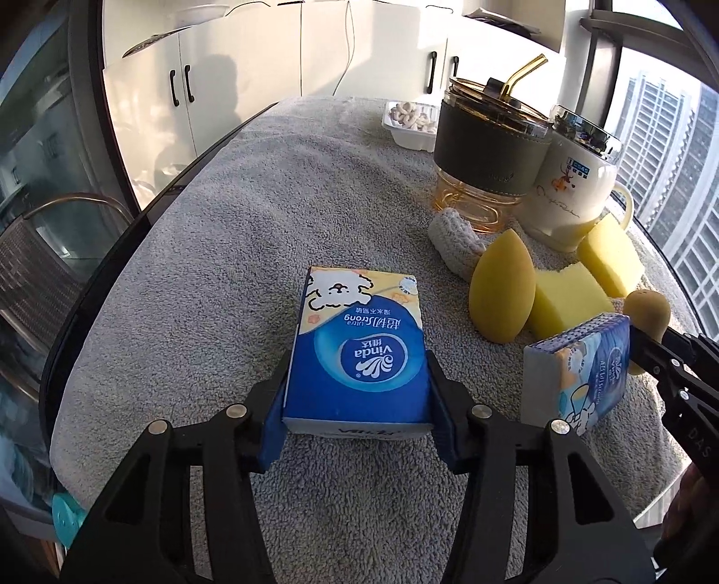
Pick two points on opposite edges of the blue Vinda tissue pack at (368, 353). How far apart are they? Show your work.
Physical size ≈ 4.9 cm
Edge pixels: (293, 350), (425, 357)
Size in pixels = √((425 - 293)² + (357 - 350)²) = 132 px
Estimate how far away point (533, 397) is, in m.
0.10
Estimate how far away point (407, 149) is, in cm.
31.7
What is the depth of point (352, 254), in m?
0.18
